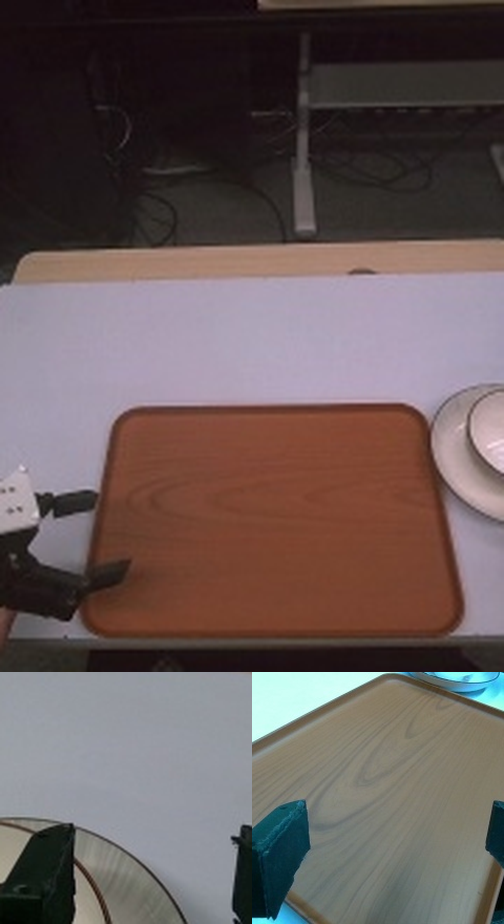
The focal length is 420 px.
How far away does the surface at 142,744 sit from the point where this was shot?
About 31.5 centimeters from the camera.
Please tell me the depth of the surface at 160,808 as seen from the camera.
Roughly 27.3 centimeters from the viewpoint.
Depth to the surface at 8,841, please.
It's roughly 16.4 centimeters from the lens.
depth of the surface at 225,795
Close to 28.3 centimeters.
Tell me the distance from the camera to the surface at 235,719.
Somewhere near 33.7 centimeters.
